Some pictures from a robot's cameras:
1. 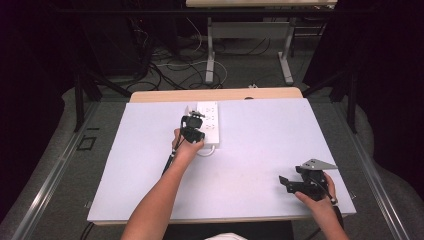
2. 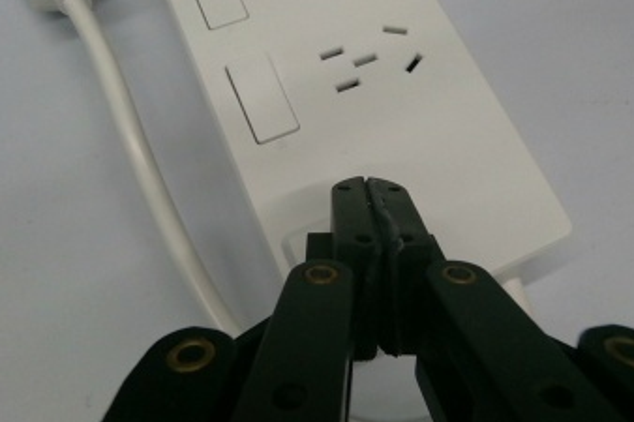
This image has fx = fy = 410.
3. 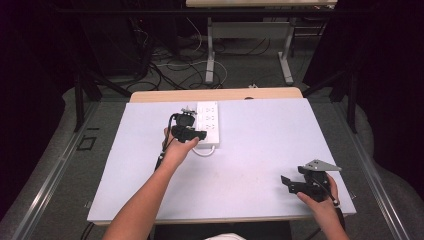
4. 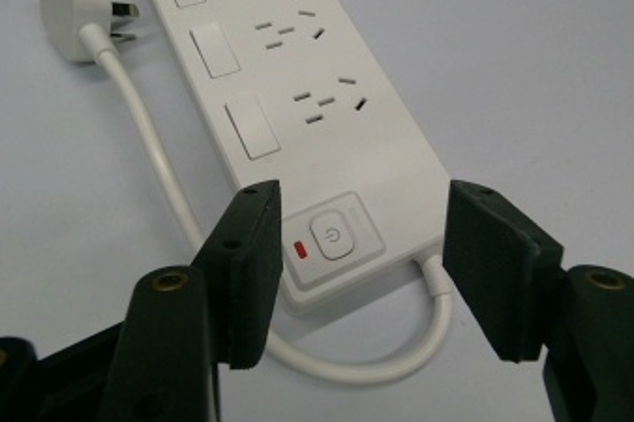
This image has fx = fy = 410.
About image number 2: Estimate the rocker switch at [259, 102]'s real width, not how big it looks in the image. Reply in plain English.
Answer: Around 1.4 cm, I'd say.
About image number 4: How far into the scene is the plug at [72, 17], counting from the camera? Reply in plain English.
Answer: Close to 17.6 cm.
